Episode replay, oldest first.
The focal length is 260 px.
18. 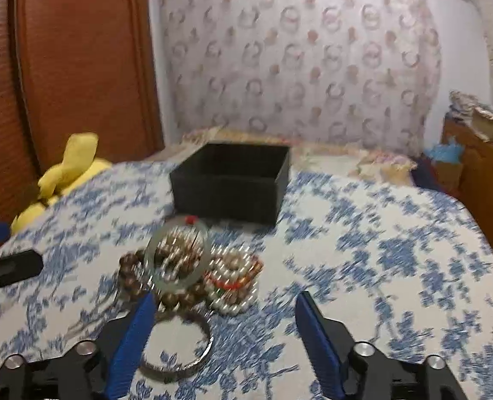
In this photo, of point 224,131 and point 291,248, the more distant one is point 224,131.
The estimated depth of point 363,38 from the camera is 1.62 meters.
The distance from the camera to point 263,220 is 0.30 meters.
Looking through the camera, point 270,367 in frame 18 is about 0.15 meters away.
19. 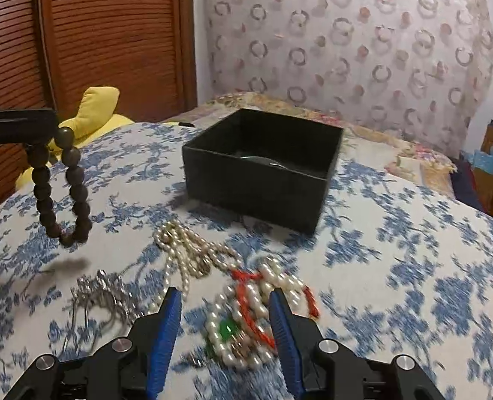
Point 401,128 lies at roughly 1.75 meters from the camera.
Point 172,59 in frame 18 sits 2.08 meters from the camera.
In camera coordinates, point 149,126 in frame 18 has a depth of 1.39 meters.
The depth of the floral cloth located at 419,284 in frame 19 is 0.18 meters.
